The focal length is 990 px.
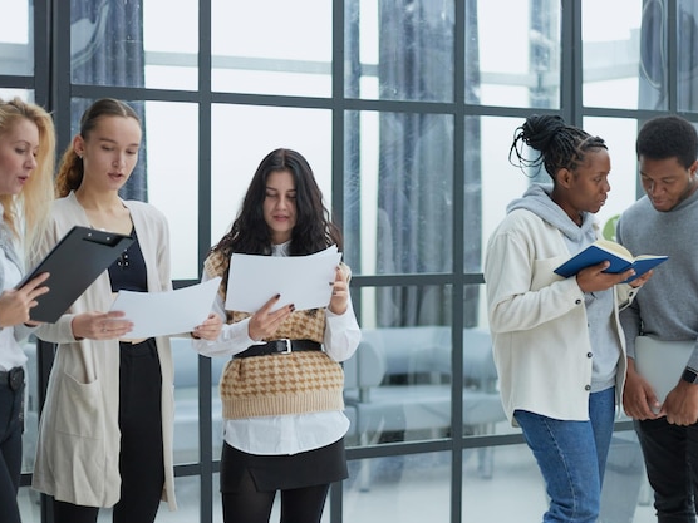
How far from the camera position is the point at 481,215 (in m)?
3.56

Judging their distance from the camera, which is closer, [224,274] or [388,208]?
[224,274]

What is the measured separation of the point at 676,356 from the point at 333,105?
135 centimetres

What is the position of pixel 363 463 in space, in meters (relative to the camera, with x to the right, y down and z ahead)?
(0.05, 0.70, 3.42)

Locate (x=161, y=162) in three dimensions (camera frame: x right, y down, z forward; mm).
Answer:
(-586, -310, 3076)

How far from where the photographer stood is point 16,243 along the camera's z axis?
227 cm

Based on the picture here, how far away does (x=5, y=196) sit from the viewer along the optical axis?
2235mm

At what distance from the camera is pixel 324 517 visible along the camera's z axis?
11.1ft

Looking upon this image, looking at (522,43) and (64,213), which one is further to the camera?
(522,43)

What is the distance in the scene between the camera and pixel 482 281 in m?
3.56

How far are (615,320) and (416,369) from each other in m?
0.95

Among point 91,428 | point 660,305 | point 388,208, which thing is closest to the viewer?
point 91,428

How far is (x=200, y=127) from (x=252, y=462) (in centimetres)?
118

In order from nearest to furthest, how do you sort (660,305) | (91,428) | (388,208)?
(91,428)
(660,305)
(388,208)

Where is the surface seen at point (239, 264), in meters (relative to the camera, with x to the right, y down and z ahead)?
(-0.25, 0.01, 2.23)

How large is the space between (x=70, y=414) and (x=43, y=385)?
22.2 inches

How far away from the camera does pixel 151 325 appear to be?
7.19 feet

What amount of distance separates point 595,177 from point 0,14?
1.75 m

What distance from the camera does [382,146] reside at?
340cm

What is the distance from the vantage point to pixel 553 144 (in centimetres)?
267

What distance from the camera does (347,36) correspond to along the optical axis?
332 centimetres

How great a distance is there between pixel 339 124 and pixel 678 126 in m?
1.11

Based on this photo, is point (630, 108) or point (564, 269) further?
point (630, 108)
